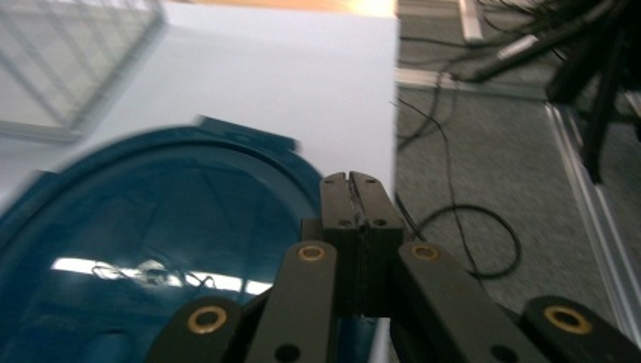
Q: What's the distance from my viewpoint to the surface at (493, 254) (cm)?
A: 88.8 cm
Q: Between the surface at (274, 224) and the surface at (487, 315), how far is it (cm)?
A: 15.8 cm
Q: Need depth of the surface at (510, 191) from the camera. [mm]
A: 1003 mm
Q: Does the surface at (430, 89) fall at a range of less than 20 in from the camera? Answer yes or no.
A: No
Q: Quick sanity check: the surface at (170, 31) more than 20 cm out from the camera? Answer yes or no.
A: Yes
